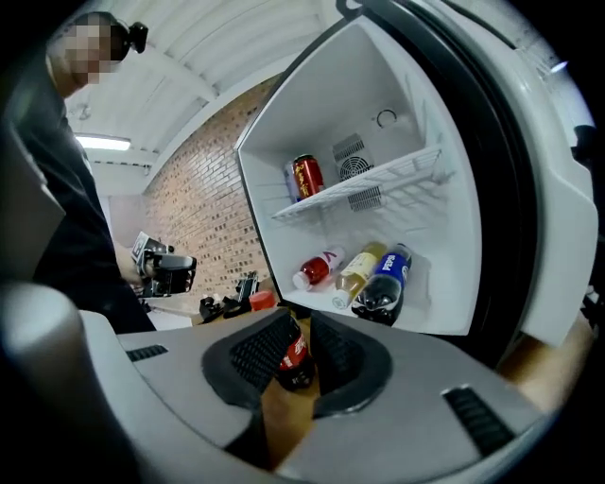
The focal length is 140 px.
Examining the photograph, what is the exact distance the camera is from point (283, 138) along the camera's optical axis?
34.8 cm

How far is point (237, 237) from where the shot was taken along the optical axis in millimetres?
1433

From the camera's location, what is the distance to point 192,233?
161.9 centimetres

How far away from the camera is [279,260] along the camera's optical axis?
0.38m

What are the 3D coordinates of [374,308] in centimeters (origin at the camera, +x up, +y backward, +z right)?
(-9.8, -17.1, 10.2)

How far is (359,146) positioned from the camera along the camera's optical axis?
323 mm

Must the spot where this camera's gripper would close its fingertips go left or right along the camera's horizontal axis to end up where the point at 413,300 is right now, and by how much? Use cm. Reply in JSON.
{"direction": "right", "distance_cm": 20.5}

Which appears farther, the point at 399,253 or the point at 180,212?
the point at 180,212

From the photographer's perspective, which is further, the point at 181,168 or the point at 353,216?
the point at 181,168

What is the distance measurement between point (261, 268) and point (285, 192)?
1178 millimetres

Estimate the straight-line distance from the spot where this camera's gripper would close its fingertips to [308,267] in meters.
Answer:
0.28

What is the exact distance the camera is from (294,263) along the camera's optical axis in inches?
15.90

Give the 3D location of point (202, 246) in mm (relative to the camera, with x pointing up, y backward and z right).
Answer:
(-115, -1604, -1238)

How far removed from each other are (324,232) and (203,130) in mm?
2025

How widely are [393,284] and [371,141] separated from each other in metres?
0.33

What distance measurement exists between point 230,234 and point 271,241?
4.183 ft

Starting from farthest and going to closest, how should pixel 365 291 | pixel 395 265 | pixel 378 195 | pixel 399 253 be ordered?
pixel 378 195, pixel 399 253, pixel 395 265, pixel 365 291

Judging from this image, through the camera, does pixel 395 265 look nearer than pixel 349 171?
Yes

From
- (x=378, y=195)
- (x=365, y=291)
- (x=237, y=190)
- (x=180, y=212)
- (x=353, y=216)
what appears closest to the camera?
(x=365, y=291)

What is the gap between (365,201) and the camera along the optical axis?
14.64 inches

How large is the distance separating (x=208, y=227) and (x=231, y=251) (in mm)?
427

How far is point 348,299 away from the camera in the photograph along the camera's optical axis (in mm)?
232

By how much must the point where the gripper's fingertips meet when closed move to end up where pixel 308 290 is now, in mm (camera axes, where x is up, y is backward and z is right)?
(-93, -268, 29)

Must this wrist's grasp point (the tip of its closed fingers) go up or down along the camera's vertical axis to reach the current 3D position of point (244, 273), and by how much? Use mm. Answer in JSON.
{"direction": "down", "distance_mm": 352}

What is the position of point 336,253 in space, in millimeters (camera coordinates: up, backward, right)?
(-50, -424, 108)

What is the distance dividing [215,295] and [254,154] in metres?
1.99

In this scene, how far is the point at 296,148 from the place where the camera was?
40.5cm
